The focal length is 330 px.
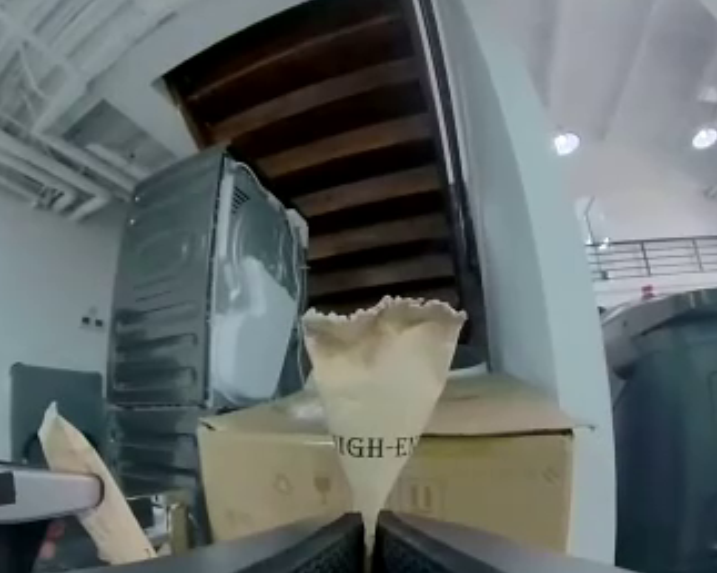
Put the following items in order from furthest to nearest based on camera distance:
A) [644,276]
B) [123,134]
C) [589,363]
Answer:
[644,276]
[123,134]
[589,363]

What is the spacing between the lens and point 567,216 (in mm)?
590

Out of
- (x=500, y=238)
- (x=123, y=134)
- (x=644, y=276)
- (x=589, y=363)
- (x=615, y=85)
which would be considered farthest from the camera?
(x=644, y=276)

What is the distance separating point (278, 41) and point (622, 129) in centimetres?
497.7

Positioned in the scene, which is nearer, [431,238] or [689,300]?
[689,300]

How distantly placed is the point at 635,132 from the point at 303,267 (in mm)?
5355

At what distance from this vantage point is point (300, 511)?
365 millimetres

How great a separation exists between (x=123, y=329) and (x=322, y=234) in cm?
131.2

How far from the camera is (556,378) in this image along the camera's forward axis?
507 mm

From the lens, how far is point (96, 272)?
222.6cm

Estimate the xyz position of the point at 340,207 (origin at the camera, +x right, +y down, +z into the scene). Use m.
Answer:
(-0.099, -0.437, 1.869)

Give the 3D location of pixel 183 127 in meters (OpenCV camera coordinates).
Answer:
(-0.938, -0.873, 1.680)

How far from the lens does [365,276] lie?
215.3cm

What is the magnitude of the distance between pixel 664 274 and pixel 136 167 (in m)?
6.94

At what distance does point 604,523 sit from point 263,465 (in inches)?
22.20

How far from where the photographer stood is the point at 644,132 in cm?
381.0

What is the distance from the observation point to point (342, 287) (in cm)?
218.5

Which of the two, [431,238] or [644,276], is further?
[644,276]

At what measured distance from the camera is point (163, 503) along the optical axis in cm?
40.5

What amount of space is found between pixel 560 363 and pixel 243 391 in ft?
2.57

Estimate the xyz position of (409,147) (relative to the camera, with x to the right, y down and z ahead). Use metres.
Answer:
(0.245, -0.696, 1.639)

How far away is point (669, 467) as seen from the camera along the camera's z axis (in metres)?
0.47
